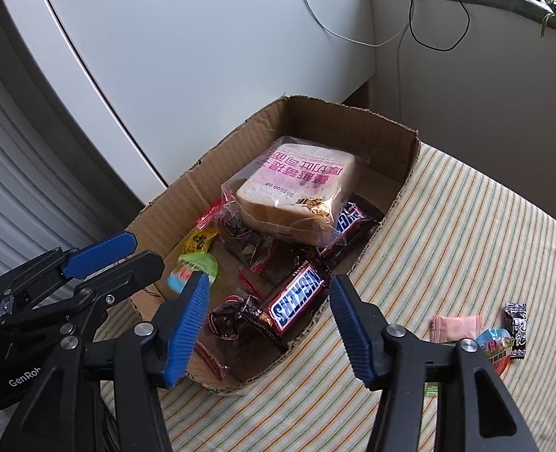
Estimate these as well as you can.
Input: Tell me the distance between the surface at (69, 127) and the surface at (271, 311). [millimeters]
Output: 382
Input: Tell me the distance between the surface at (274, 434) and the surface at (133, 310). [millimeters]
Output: 182
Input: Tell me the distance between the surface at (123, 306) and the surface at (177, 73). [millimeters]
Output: 275
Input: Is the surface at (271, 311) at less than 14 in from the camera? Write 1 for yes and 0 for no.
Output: 1
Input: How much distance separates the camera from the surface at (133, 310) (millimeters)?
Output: 236
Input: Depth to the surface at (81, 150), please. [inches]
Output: 12.5
